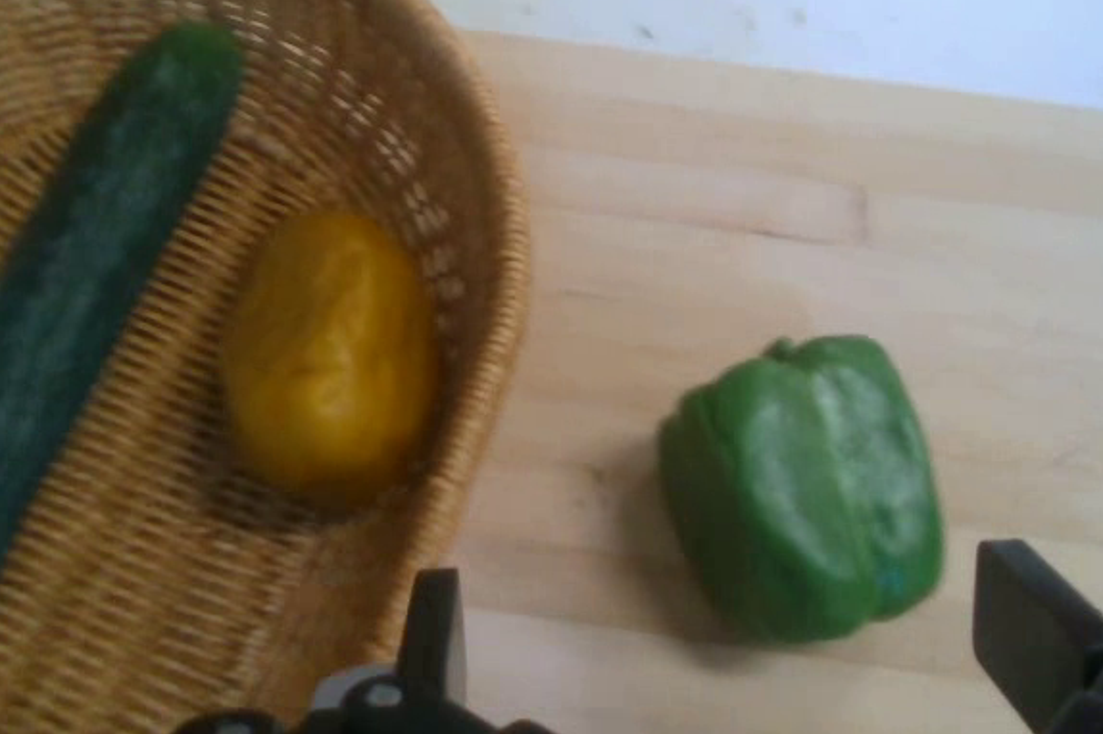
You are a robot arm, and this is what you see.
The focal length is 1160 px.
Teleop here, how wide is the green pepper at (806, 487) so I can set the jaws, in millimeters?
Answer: 76 mm
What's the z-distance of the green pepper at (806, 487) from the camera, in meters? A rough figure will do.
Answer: 0.32 m
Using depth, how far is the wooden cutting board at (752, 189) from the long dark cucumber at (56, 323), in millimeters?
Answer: 238 mm
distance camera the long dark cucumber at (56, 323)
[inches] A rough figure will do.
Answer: 13 in
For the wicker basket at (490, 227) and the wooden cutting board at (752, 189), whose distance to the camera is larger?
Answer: The wooden cutting board
